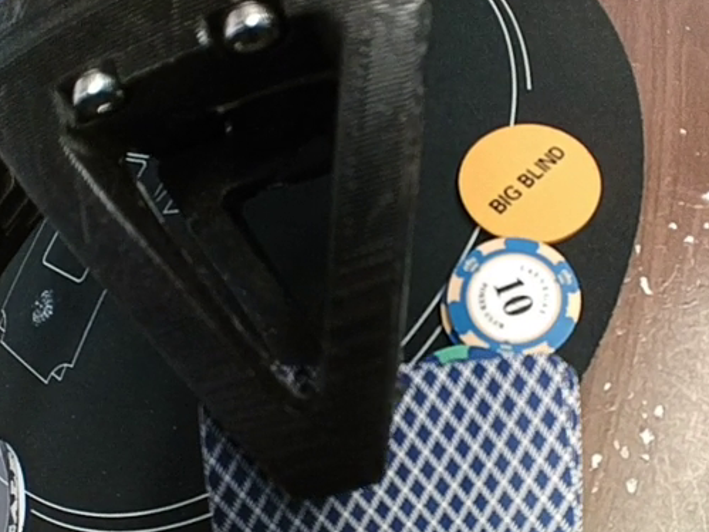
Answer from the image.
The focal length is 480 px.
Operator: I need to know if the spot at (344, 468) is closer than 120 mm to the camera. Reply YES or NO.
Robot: YES
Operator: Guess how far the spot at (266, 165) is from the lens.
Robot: 11.0 cm
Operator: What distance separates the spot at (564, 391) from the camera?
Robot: 6.5 cm
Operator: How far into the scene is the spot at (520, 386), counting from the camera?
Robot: 6.7 cm
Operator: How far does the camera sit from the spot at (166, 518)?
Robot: 14.5 cm
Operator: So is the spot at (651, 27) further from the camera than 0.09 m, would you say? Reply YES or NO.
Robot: YES
